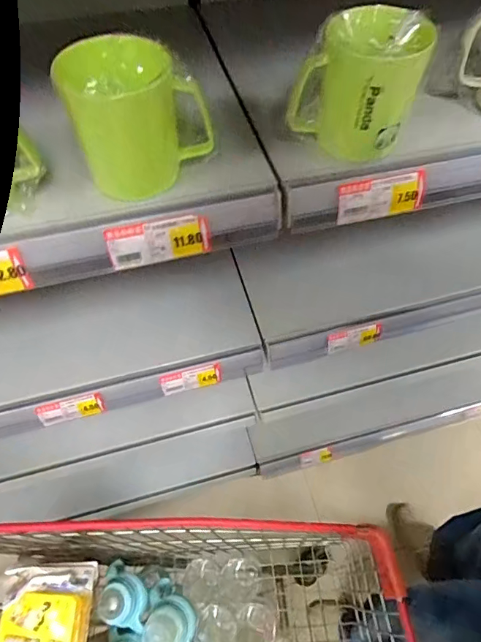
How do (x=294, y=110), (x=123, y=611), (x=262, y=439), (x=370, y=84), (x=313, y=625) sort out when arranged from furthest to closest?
(x=262, y=439) → (x=313, y=625) → (x=123, y=611) → (x=294, y=110) → (x=370, y=84)

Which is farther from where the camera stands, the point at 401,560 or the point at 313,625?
the point at 401,560

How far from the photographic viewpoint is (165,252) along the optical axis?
37.8 cm

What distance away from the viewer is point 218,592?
727 millimetres

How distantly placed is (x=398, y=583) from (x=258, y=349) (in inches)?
13.73

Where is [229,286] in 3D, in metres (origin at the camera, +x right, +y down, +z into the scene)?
(-0.020, -0.059, 0.718)

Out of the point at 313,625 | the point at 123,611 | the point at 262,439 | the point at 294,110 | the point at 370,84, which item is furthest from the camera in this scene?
the point at 262,439

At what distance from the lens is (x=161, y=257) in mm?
380

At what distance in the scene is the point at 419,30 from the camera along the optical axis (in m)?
0.331

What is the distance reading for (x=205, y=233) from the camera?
0.378 meters

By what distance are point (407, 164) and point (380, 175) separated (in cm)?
3.2

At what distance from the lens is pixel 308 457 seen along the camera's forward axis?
1150 millimetres

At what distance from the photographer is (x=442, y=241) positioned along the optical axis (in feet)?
2.470

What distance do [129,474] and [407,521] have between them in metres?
0.780

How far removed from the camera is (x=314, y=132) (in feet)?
1.270

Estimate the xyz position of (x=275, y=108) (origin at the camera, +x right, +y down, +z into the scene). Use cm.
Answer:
(3.6, -22.1, 43.3)

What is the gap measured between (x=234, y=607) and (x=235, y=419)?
1.089 ft

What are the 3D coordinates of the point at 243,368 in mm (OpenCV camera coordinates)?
(5, 74, 643)

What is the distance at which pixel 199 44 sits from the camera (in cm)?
56.0

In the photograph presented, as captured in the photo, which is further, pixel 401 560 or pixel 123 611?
pixel 401 560

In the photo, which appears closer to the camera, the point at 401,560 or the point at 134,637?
the point at 134,637

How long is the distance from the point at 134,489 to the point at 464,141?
3.450ft

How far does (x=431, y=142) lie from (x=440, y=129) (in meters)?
0.026
